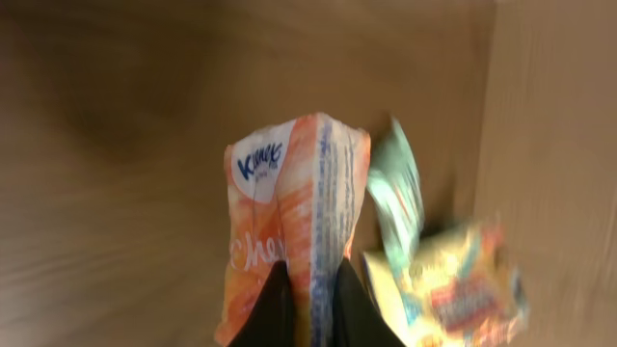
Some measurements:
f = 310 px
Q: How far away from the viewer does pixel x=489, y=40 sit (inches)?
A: around 19.5 inches
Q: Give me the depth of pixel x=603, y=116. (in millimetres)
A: around 444 millimetres
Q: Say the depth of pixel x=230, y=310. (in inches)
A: around 4.2 inches
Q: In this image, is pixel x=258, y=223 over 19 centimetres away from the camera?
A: no
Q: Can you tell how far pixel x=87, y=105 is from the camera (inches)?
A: around 5.7 inches
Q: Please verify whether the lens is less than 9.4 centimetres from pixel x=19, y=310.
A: no
